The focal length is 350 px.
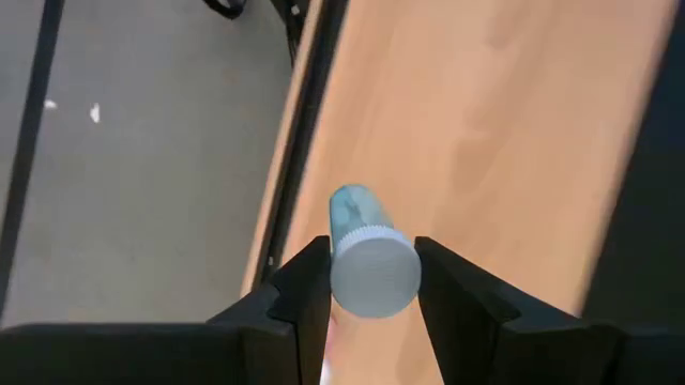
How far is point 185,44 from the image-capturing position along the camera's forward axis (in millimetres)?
1129

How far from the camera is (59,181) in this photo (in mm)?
1197

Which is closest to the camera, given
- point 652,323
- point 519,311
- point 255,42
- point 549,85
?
point 519,311

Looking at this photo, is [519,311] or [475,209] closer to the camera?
[519,311]

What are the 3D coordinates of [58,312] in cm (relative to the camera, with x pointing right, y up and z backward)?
(-101.5, -41.5, -121.3)

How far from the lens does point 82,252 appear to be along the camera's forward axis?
119.7cm

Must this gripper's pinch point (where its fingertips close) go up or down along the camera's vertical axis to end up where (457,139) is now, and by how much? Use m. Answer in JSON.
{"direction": "up", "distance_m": 0.055}

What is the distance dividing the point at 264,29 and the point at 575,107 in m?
1.081

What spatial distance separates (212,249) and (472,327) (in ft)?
3.894

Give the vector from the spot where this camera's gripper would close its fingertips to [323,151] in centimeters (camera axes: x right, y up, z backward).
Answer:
(-2.4, 4.8, -11.8)

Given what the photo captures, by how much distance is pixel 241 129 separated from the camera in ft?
3.691

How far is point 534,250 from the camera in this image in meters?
0.221

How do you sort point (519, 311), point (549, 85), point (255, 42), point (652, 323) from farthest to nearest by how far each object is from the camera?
point (255, 42)
point (652, 323)
point (549, 85)
point (519, 311)

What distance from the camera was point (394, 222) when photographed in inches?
8.91

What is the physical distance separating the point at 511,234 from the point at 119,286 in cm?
134.3

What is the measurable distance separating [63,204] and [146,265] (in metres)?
0.369

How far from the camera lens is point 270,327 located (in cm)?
5.6

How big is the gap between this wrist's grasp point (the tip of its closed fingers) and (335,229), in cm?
1.6

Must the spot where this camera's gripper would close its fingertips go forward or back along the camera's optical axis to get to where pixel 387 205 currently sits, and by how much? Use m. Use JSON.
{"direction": "forward", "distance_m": 0.117}

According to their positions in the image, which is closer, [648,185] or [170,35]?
[648,185]

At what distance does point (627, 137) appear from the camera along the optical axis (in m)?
0.216

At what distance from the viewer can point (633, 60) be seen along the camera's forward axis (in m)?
0.214

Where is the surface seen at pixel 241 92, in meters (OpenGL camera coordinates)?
(-0.336, 0.334, -1.119)

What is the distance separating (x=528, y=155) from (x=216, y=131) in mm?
1076

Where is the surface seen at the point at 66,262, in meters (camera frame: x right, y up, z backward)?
(-0.978, -0.235, -1.203)

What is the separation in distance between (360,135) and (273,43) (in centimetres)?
101.0

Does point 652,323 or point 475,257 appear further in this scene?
point 652,323
